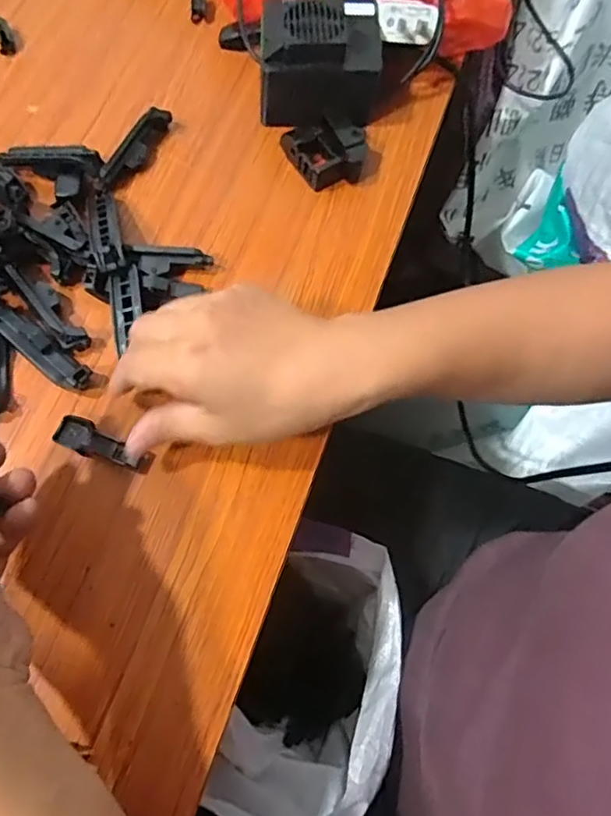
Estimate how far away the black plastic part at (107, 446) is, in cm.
31.8
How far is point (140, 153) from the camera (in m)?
0.38
